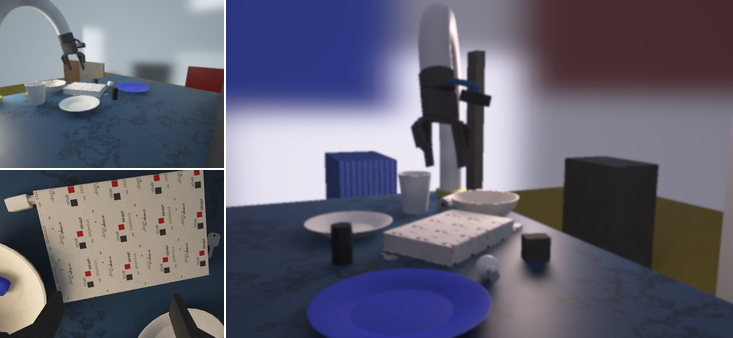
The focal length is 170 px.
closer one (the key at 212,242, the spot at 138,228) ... the spot at 138,228
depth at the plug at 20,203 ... 23 centimetres
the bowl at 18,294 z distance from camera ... 27 centimetres
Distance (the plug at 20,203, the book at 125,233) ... 15 centimetres
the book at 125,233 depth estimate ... 23 centimetres
